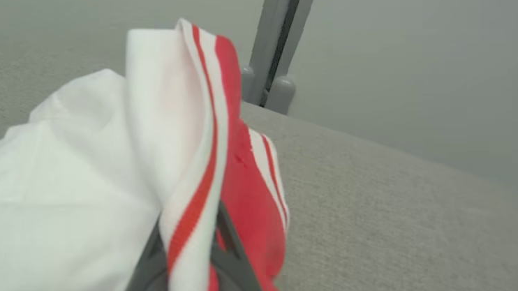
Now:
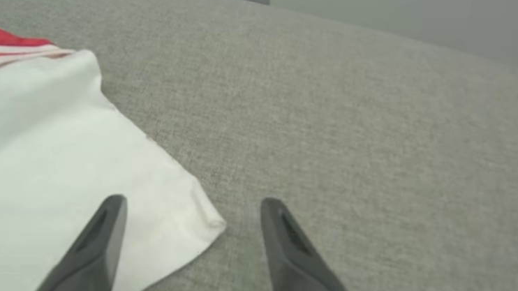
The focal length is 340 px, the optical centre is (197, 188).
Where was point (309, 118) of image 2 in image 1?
[327, 250]
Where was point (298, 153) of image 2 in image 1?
[317, 284]
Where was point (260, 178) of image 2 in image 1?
out of view
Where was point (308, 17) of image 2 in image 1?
[331, 141]
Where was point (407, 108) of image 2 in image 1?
[408, 242]
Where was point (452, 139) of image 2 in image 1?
[443, 274]
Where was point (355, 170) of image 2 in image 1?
out of view
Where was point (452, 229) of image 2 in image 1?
out of view
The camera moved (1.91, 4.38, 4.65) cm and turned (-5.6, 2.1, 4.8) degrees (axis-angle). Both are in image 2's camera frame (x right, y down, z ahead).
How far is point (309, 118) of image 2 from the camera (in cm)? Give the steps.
In image 1: (327, 250)
Lens distortion: small
Without the rotation = (327, 250) rotated by (5.6, -2.1, -4.8) degrees = (315, 205)
Parallax in y = 205 − 118 = 87 px
Pixels from centre = 205 − 188 = 17 px
Depth = (focal length × move down − pixels from centre × move ahead) / parallax = (340 × 4.38 − 17 × 4.65) / 87 = (1489.2 − 79.05) / 87 = 1410.15 / 87 = 16.2 cm
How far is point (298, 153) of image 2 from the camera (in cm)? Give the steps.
In image 1: (317, 284)
Lens distortion: small
Without the rotation = (317, 284) rotated by (5.6, -2.1, -4.8) degrees = (307, 239)
Parallax in y = 239 − 153 = 86 px
Pixels from centre = 239 − 188 = 51 px
Depth = (focal length × move down − pixels from centre × move ahead) / parallax = (340 × 4.38 − 51 × 4.65) / 86 = (1489.2 − 237.15) / 86 = 1252.05 / 86 = 14.6 cm
